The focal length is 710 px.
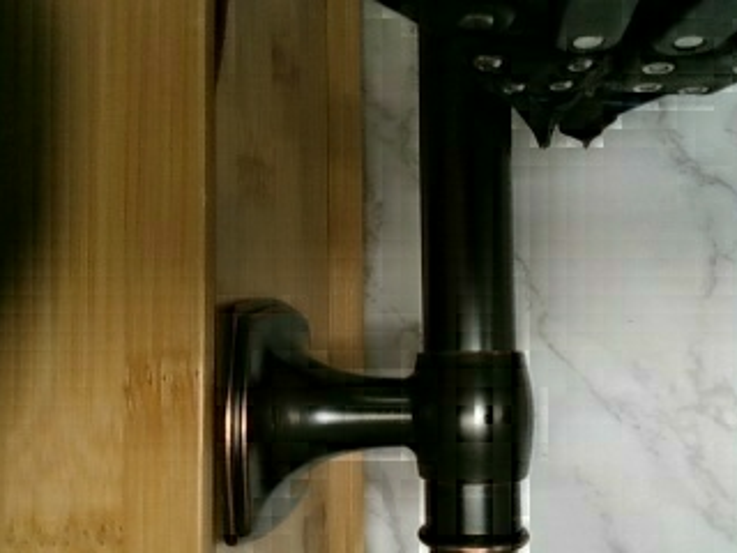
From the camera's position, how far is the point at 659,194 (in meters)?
0.206

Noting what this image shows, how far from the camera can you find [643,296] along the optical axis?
0.674ft

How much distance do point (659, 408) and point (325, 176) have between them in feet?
0.391

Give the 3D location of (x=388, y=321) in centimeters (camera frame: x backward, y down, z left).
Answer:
(-22.4, 1.4, -0.6)

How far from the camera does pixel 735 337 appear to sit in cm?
19.9

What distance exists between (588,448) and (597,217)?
69mm

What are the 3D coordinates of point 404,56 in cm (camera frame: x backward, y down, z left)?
(-22.9, -7.1, -1.2)

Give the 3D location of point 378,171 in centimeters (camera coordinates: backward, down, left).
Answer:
(-22.9, -3.4, -0.3)

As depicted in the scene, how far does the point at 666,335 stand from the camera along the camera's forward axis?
20.4 centimetres

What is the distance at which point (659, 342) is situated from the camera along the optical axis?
0.669 ft

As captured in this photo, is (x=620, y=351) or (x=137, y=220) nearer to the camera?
(x=137, y=220)

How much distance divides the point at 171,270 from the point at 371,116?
0.434ft

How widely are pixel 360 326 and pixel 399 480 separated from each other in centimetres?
5.0

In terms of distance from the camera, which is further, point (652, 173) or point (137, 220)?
point (652, 173)

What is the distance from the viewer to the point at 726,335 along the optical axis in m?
0.200

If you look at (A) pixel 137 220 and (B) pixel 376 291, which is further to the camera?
(B) pixel 376 291

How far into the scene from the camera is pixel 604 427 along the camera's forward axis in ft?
0.678

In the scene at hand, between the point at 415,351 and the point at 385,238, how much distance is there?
0.037 metres

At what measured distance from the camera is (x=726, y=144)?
0.661ft

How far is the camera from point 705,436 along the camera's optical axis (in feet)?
0.656

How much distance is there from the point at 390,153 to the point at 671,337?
103mm
